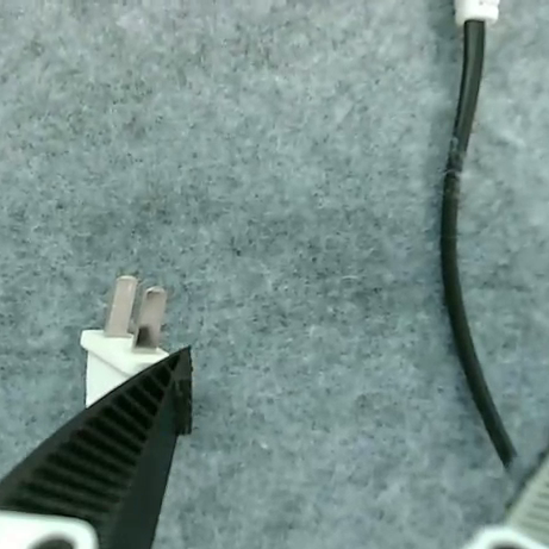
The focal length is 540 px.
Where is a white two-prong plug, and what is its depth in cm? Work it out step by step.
Pixel: (123, 348)
Edge pixels: (81, 342), (158, 340)
Size in the image = √((158 − 81)² + (342 − 340)²) = 77 px
Real size ≈ 1.8 cm
Depth = focal length × real size ÷ size in the image = 540 × 1.8 ÷ 77 = 12.6 cm
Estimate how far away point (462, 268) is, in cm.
12.9
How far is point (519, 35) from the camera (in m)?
0.130
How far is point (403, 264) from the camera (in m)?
0.130
